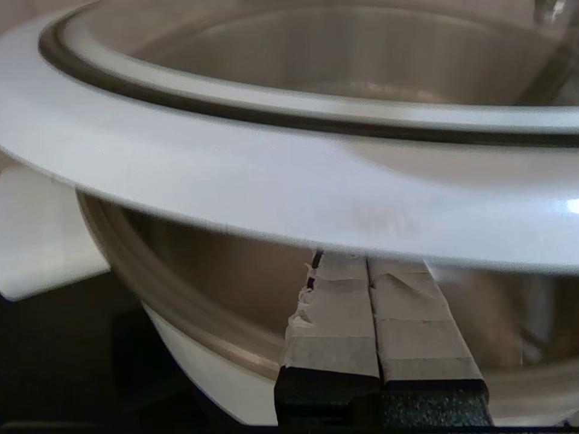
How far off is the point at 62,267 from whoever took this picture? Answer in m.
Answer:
roughly 0.189 m
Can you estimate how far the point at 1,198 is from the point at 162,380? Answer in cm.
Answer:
roughly 12.3 cm
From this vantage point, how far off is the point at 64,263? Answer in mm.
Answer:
roughly 189 mm
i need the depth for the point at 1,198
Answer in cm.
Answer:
roughly 19.3 cm
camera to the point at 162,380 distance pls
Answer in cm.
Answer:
roughly 22.7 cm
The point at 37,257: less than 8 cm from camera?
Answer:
no
